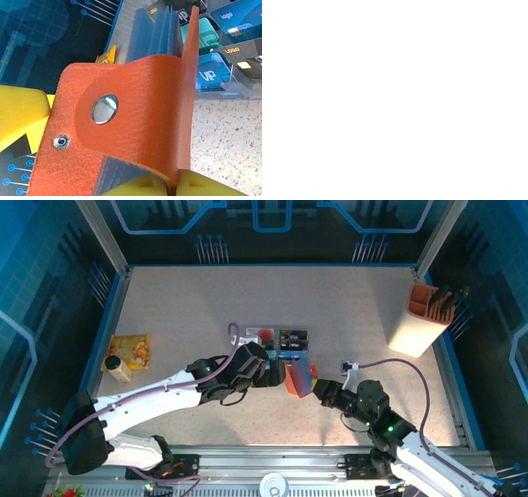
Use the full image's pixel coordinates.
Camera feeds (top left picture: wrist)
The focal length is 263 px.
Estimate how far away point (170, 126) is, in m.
0.078
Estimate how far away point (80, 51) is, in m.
0.809
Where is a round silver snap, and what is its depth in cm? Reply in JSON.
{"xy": [104, 108], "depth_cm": 8.2}
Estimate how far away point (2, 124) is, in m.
0.123
